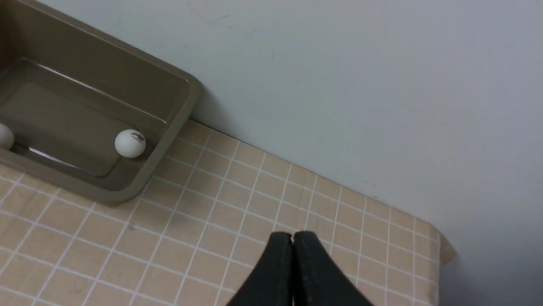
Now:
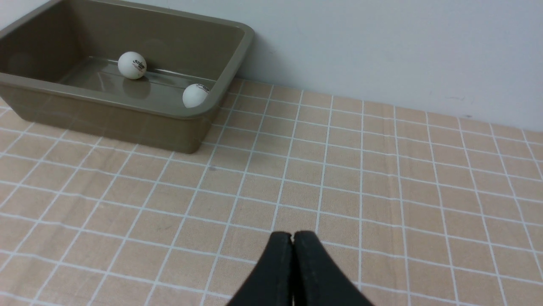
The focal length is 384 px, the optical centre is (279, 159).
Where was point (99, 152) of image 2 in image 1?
[19, 192]
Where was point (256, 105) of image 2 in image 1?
[189, 153]
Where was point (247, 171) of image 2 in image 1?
[164, 234]
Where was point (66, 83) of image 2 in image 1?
out of view
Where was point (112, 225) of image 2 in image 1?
[24, 283]
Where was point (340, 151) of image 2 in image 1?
[256, 221]
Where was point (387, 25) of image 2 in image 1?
[323, 118]
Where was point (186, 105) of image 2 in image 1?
[120, 152]
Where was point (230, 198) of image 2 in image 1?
[142, 264]
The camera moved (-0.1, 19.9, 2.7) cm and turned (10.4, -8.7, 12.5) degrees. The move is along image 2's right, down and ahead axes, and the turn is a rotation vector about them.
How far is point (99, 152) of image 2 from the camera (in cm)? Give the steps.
In image 1: (19, 192)
Lens distortion: small
Without the rotation = (19, 192) rotated by (-10.4, 8.7, -12.5) degrees = (107, 306)
Parallax in y = 306 - 152 = 154 px
Pixels from centre = 306 - 159 = 147 px
Depth = (focal length · move down - pixels from centre · move ahead) / parallax = (384 · 19.9 - 147 · 2.7) / 154 = (7641.6 - 396.9) / 154 = 7244.7 / 154 = 47.0 cm
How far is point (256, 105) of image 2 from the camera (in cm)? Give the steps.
In image 1: (189, 153)
Lens distortion: small
Without the rotation = (189, 153) rotated by (-10.4, 8.7, -12.5) degrees = (256, 236)
Parallax in y = 236 - 105 = 131 px
Pixels from centre = 236 - 159 = 77 px
Depth = (focal length · move down - pixels from centre · move ahead) / parallax = (384 · 19.9 - 77 · 2.7) / 131 = (7641.6 - 207.9) / 131 = 7433.7 / 131 = 56.7 cm
